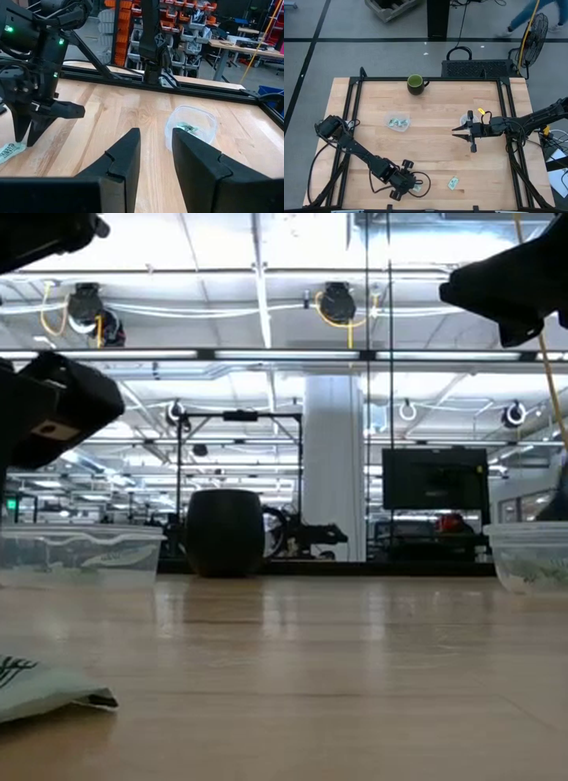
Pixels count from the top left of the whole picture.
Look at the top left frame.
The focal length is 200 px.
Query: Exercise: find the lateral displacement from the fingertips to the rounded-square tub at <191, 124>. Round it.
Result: right 0.13 m
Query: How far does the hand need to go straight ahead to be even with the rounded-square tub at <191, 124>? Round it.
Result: 0.36 m
